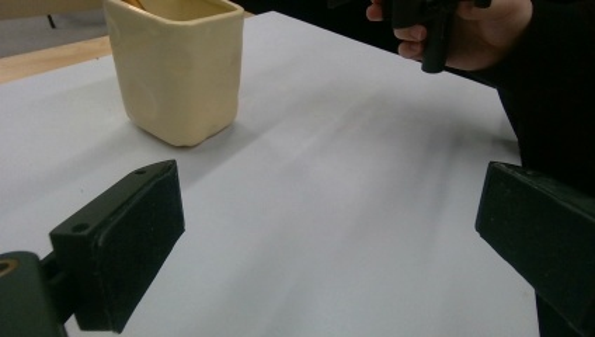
What distance is the spot at (x=150, y=76) from the camera at, in inches? Answer: 9.1 inches
What's the additional depth of the spot at (x=317, y=45) compared with the spot at (x=424, y=285), in inches? Answer: 12.4 inches
For this image, determine the depth of the spot at (x=514, y=250). Measure in inches. Answer: 2.9 inches
Identify whichever of the spot at (x=295, y=284) and the spot at (x=30, y=47) lies farther from the camera. Answer: the spot at (x=30, y=47)
Please determine how far apart the spot at (x=424, y=285) and the spot at (x=514, y=250) are. Measure in inches. Answer: 6.2 inches
What depth does the camera see the spot at (x=542, y=132) at, in inches? Answer: 12.9 inches
